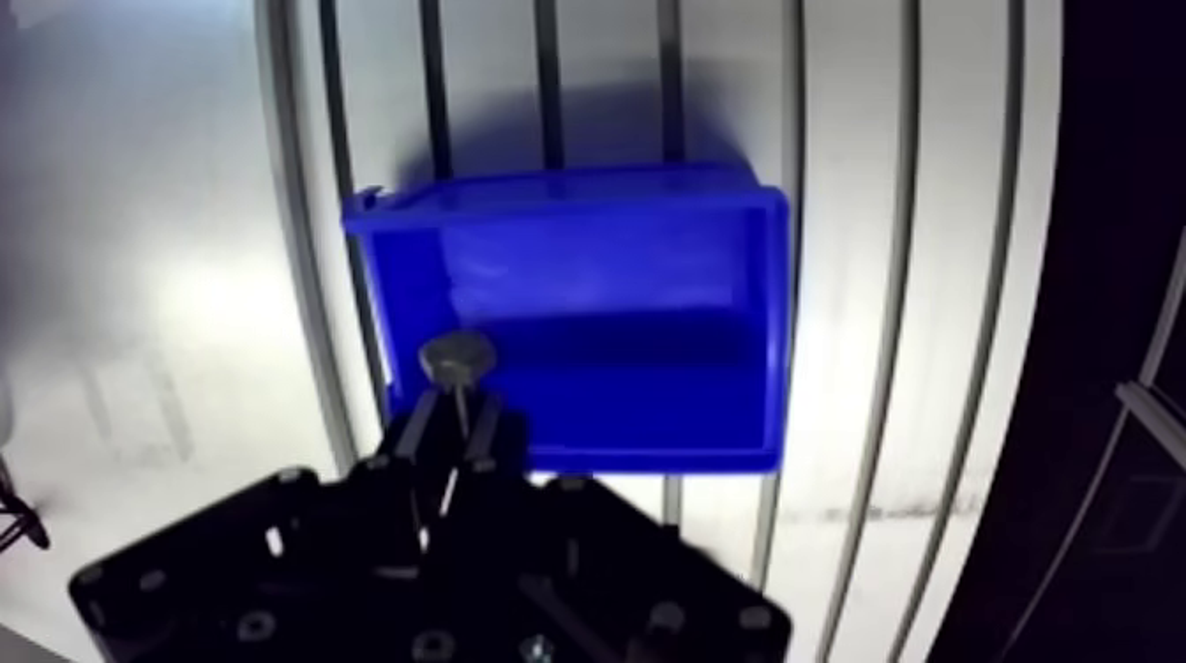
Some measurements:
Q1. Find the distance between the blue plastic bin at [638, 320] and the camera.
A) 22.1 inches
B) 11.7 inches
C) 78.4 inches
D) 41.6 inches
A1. B)

